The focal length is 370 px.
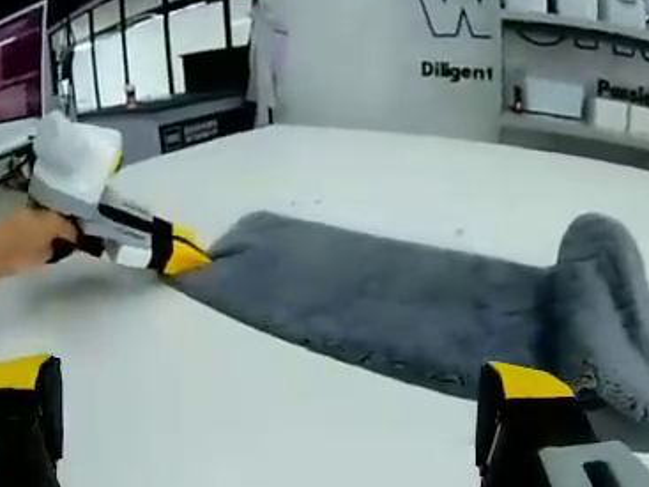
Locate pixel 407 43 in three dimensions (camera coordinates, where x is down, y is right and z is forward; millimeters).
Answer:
(-1353, 628, 2294)

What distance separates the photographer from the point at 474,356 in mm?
238

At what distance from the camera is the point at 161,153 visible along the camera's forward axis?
208.4 centimetres

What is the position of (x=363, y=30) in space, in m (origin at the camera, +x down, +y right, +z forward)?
(-1.471, 0.325, 2.326)

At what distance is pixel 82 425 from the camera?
17.7cm

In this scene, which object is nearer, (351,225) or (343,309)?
(343,309)

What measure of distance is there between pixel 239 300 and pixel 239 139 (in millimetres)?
774

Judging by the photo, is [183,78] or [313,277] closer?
[313,277]

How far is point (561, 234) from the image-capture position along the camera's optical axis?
0.42 m

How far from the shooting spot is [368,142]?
0.91m

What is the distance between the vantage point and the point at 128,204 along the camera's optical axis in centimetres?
30.9

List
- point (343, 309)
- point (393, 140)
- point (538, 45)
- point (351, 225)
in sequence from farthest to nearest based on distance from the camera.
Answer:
point (538, 45), point (393, 140), point (351, 225), point (343, 309)

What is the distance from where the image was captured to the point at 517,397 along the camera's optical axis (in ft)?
0.28

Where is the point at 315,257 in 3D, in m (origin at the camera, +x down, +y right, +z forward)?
(0.014, -0.008, 0.371)

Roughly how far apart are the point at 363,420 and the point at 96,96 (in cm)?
610.2

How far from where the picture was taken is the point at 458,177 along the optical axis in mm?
635

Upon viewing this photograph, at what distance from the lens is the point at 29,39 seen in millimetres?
431

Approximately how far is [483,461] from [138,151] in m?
2.48

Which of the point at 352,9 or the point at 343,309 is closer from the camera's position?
the point at 343,309

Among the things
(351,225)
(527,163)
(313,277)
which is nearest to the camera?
(313,277)

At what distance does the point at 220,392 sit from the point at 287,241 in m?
0.20

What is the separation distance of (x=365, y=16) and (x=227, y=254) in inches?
98.76

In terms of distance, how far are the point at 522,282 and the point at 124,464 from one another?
33.7cm
